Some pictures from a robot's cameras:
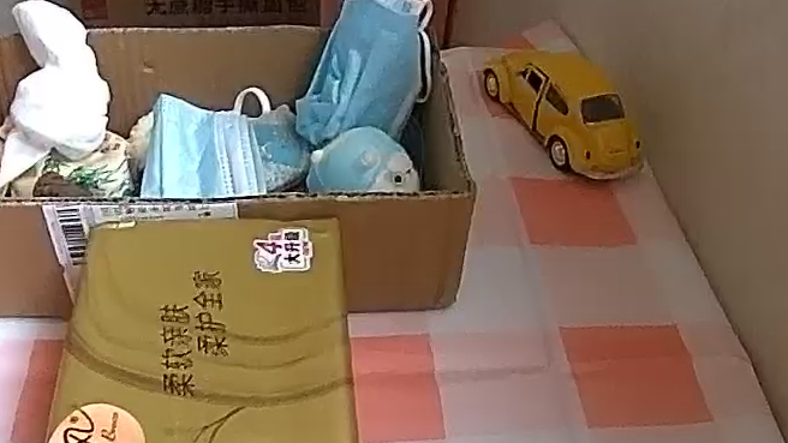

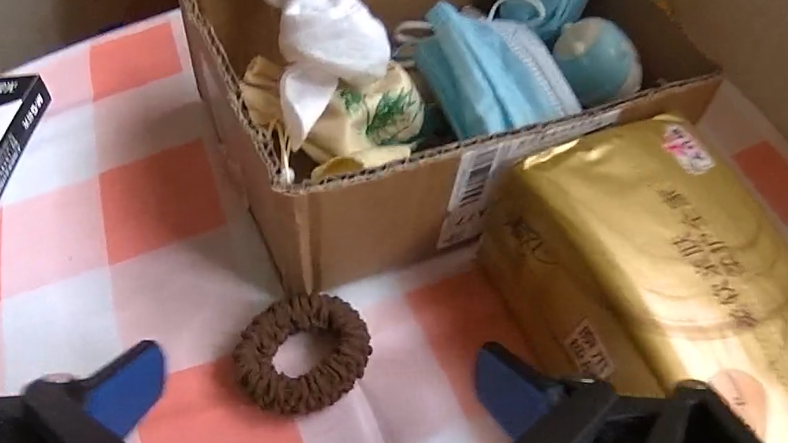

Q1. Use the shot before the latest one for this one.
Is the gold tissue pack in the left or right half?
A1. left

